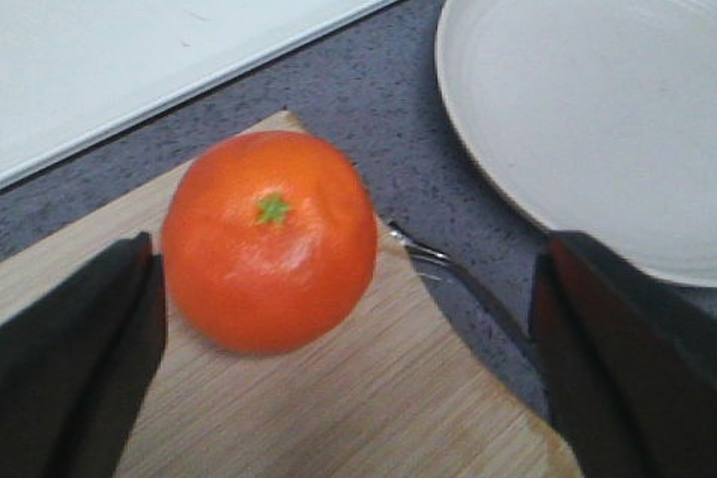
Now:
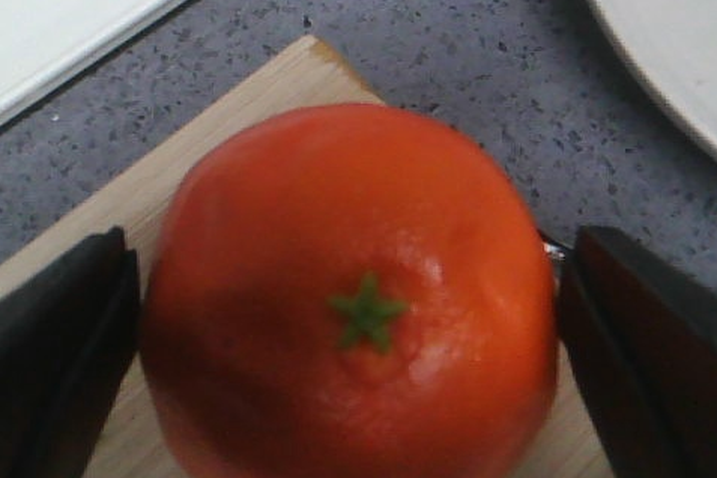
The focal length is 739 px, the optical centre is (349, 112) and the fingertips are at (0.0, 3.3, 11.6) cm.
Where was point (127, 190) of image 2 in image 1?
[160, 186]
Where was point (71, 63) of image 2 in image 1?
[144, 111]
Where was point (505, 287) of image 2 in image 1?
[342, 210]
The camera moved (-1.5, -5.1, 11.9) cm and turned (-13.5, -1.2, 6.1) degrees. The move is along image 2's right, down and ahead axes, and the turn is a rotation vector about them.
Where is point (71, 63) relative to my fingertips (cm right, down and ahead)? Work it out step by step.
In image 1: (144, 111)
Lens distortion: small
With the camera's turn undone = (144, 111) rotated by (13.5, 1.2, -6.1) degrees = (147, -44)
Shift in y = -44 − 63 = -107 px
Pixels from centre = -44 − 112 = -156 px
Depth = (focal length × move down − pixels from centre × move ahead) / shift = (739 × (-5.1) − (-156) × 11.9) / (-107) = (-3768.9 − (-1856.4)) / (-107) = -1912.5 / (-107) = 17.9 cm
Right of the camera = (x − centre x) × depth / focal length = (71 − 349) × 17.9 / 739 = -6.7 cm
Down from the camera = (y − centre y) × depth / focal length = (63 − 112) × 17.9 / 739 = -1.2 cm
From the fingertips = (right, down, depth) − fingertips = (-6.7, -1.2, 17.9) − (0.0, 3.3, 11.6) = (-6.7, -4.5, 6.3) cm
If I closed now, would that point be between the fingertips? no
